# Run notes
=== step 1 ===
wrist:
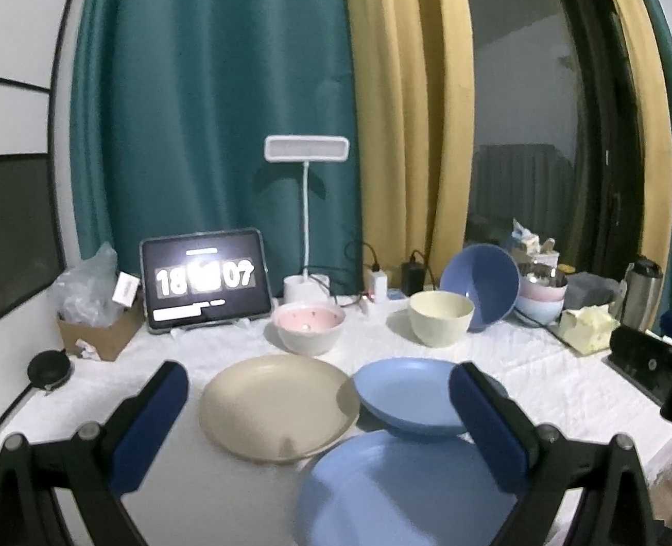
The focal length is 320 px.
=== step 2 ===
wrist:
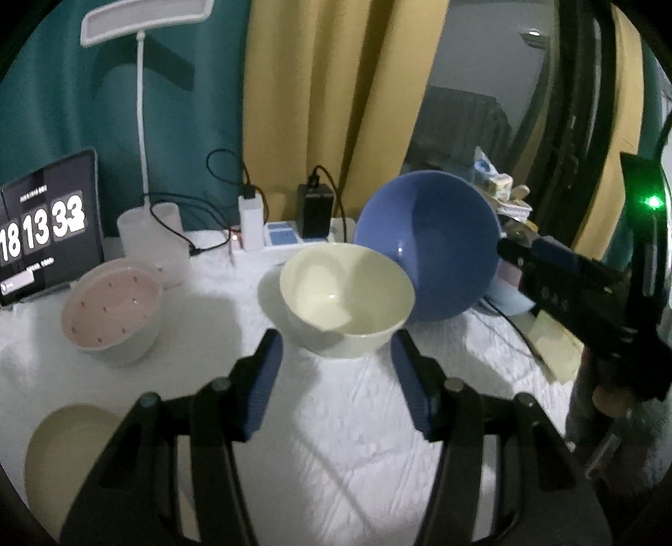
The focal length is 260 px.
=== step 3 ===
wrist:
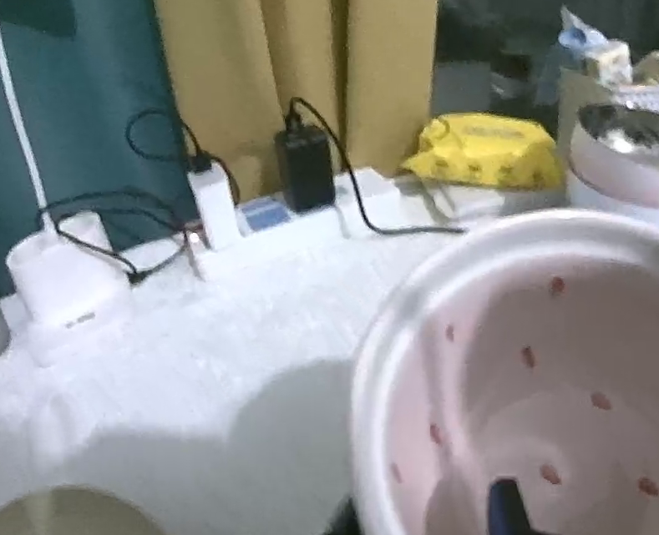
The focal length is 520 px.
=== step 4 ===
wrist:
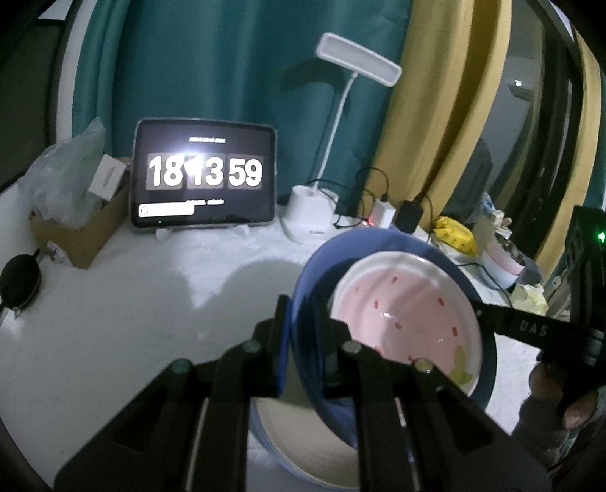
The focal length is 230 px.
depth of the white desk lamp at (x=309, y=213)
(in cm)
41.4

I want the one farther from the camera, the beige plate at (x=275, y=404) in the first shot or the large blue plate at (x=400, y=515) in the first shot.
beige plate

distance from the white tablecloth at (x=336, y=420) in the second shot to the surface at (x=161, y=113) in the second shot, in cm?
40.9

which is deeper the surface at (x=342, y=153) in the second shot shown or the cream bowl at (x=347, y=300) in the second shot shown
surface at (x=342, y=153) in the second shot shown

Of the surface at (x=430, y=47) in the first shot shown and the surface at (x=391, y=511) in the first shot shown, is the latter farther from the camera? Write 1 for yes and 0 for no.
0

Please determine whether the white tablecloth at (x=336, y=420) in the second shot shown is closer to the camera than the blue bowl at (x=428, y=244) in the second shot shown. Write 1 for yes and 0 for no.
1

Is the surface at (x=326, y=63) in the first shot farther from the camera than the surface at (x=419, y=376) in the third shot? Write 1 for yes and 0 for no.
1

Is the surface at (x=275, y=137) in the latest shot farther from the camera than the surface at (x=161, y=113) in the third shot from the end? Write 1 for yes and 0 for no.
1

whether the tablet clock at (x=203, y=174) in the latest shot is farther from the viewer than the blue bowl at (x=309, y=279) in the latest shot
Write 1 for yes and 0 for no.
1

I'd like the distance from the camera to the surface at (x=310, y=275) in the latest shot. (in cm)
13.8

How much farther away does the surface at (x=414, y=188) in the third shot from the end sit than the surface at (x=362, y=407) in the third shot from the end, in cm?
9.8

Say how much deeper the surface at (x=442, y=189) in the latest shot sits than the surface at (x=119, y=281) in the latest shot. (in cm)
25.9

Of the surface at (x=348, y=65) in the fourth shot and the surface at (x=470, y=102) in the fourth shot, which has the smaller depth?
surface at (x=348, y=65) in the fourth shot

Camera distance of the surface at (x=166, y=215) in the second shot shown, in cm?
26.9

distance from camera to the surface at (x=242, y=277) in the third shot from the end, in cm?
30.2

